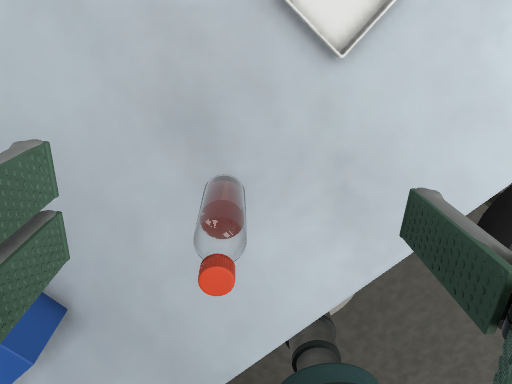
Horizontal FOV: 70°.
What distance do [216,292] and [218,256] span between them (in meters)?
0.027

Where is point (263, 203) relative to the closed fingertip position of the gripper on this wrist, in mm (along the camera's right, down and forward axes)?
(18, 6, 261)

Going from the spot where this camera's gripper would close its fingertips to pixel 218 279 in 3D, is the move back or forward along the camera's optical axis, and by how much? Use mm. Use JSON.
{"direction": "forward", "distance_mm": 96}

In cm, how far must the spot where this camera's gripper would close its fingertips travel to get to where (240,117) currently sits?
23.7

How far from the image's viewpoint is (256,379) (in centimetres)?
174.4

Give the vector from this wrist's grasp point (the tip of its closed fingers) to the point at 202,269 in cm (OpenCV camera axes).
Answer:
(-3.1, 5.0, 9.6)

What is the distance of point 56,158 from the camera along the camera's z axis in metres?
0.404

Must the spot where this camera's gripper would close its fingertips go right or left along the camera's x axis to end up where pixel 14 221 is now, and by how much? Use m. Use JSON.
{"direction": "left", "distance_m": 0.081}

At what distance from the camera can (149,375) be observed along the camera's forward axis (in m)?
0.540

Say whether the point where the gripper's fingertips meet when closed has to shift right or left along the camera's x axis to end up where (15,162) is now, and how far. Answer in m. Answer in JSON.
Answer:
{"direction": "left", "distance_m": 0.081}

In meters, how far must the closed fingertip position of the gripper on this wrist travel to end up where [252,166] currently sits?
0.245

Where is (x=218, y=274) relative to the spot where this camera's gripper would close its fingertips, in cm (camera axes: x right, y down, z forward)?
(-1.9, 5.4, 9.5)

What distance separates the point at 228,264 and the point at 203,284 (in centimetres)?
2.4

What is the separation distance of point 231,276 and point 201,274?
22 mm

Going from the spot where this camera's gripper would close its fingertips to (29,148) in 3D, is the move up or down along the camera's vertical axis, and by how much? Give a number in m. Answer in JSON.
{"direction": "up", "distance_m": 0.025}

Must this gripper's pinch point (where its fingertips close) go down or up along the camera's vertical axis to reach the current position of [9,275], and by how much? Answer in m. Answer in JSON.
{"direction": "down", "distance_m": 0.023}

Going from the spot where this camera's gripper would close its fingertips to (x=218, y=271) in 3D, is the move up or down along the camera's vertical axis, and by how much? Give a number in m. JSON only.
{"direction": "down", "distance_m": 0.051}

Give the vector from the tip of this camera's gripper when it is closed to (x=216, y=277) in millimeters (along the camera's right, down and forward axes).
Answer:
(-20, 56, 96)

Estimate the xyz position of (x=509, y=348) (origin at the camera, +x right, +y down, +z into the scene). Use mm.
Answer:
(64, 39, 92)

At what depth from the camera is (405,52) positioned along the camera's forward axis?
1.233ft
